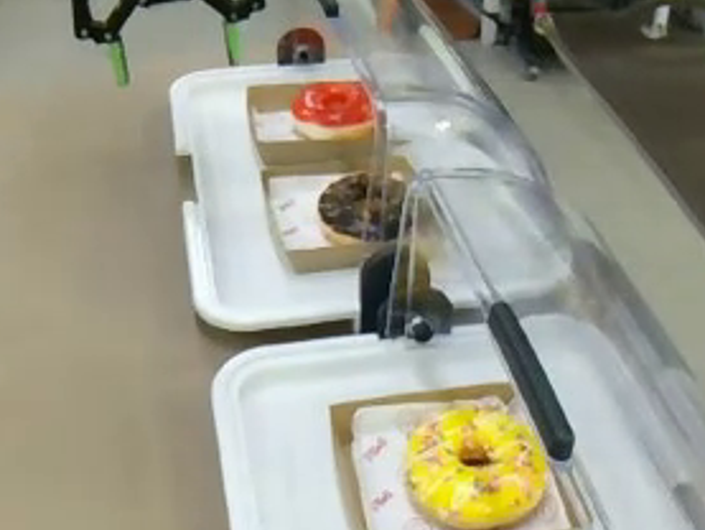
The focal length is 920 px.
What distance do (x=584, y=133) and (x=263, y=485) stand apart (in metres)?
2.430

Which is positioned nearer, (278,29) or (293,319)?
(293,319)

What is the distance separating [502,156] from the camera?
63.4cm

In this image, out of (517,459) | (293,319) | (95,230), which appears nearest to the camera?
(517,459)

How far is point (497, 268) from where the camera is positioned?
1.632 feet

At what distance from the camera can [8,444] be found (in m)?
0.628

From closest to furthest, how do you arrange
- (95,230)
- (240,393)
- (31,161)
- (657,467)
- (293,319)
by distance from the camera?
(657,467) < (240,393) < (293,319) < (95,230) < (31,161)

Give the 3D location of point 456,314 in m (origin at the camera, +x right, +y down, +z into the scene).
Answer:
(0.081, 0.038, 0.716)

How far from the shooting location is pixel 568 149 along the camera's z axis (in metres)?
2.757

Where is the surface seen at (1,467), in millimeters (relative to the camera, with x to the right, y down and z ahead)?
(-248, 138, 611)

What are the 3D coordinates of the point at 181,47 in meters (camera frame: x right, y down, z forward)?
(-0.595, -0.785, 3.218)

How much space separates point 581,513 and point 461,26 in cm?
333.2

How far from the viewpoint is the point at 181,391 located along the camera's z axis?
674 mm

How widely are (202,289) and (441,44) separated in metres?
0.290

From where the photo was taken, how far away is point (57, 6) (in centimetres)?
362.6

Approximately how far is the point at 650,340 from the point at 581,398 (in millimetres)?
96

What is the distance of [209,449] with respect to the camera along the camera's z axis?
0.629 meters

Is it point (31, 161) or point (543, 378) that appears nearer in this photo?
point (543, 378)

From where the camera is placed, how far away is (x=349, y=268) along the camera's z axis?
775mm

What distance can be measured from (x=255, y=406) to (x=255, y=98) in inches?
17.99

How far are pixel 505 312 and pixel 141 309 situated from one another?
0.397m

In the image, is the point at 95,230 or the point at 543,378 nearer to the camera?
the point at 543,378

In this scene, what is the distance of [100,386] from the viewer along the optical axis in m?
0.677
